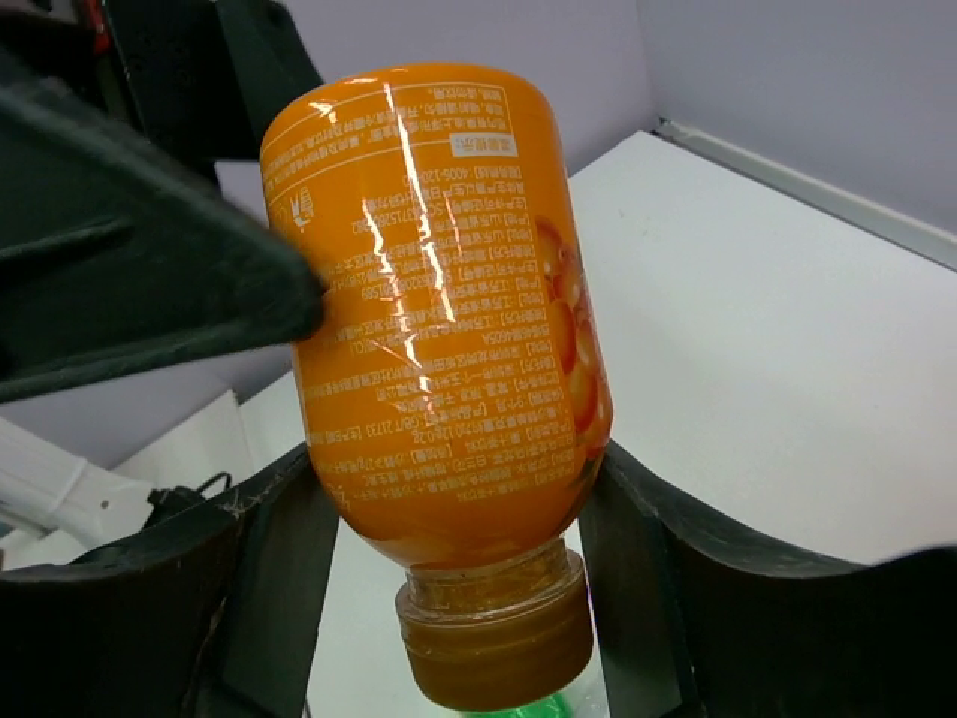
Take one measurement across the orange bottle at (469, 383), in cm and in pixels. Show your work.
Physical size ≈ 5.8 cm
Opposite edges: (302, 417), (601, 358)
Apparent size = √((601 − 302)² + (417 − 358)²) = 305 px
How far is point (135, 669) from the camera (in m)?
0.06
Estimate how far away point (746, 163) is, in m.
0.72
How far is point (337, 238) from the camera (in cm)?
10.1
